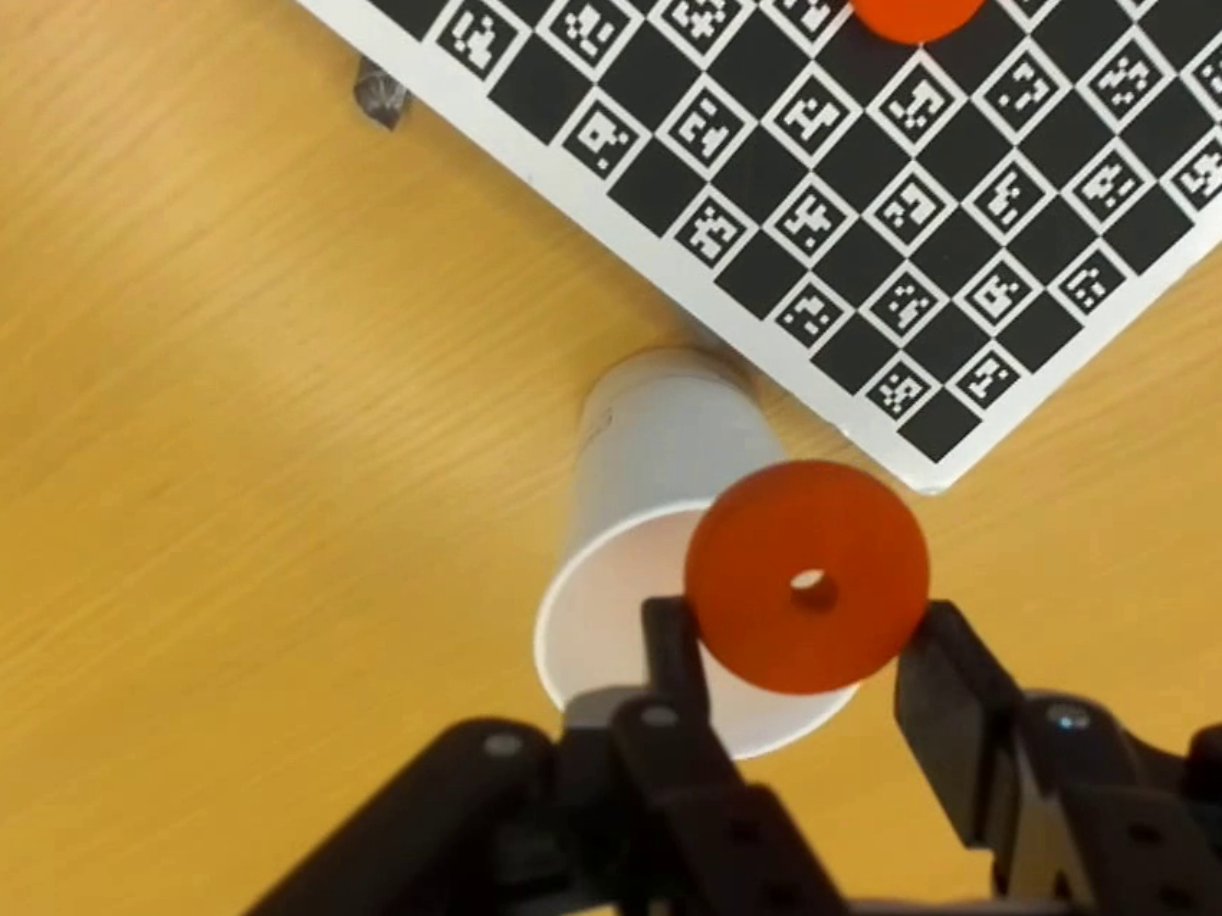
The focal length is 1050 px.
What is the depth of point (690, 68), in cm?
27.1
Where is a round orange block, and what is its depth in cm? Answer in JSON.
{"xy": [808, 577], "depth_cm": 15.9}
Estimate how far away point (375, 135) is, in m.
0.295
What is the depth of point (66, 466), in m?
0.354
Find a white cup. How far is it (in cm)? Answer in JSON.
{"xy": [680, 440], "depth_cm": 27.4}
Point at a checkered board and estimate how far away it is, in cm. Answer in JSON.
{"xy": [916, 210], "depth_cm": 29.6}
